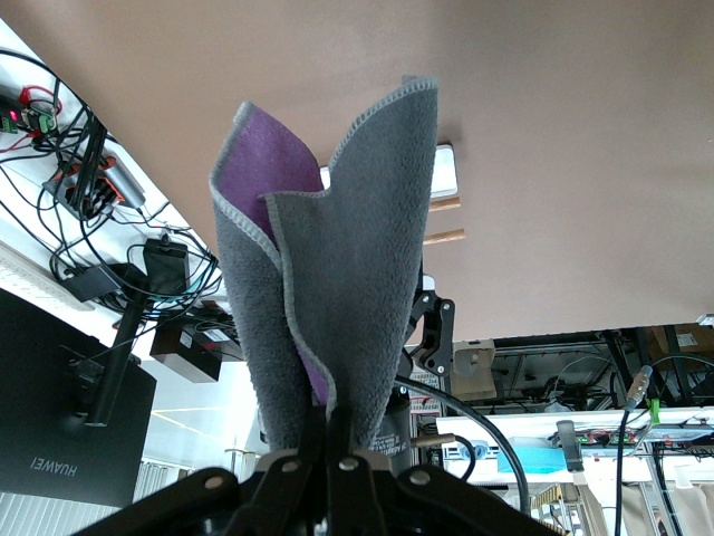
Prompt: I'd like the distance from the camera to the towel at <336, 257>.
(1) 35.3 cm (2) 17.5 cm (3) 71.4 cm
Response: (2) 17.5 cm

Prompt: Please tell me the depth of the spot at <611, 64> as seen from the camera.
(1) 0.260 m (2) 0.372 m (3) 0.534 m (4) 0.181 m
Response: (3) 0.534 m

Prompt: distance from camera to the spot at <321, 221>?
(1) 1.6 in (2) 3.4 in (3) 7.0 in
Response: (3) 7.0 in

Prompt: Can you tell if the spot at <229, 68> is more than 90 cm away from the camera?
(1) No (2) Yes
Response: (1) No

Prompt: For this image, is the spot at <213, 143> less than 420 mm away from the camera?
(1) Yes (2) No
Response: (2) No

